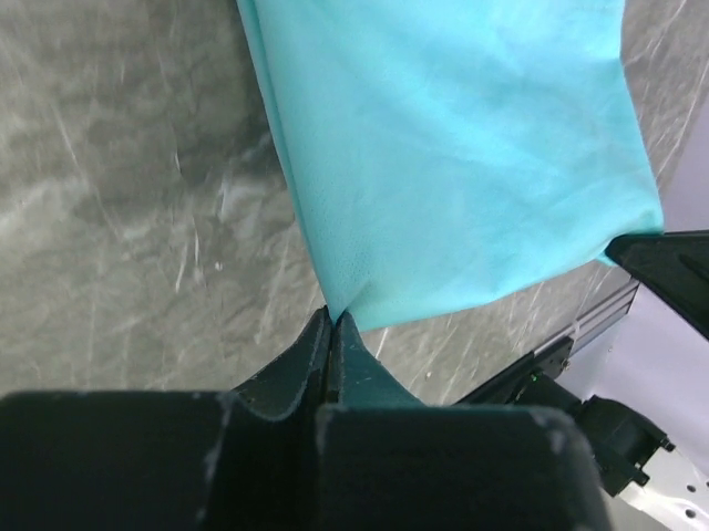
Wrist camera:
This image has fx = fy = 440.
distance from point (640, 495) to point (532, 125) (centimetres): 39
point (640, 495) depth value (centimetres): 41
farther-by point (690, 170) vs point (629, 443) (centimetres): 12
point (690, 170) / point (544, 40) distance (centimetres): 47
depth to point (532, 125) (centimetres): 22
Euclidean point (629, 443)–point (588, 242) (centimetres): 32
estimated depth of point (588, 242) (centimetres): 23
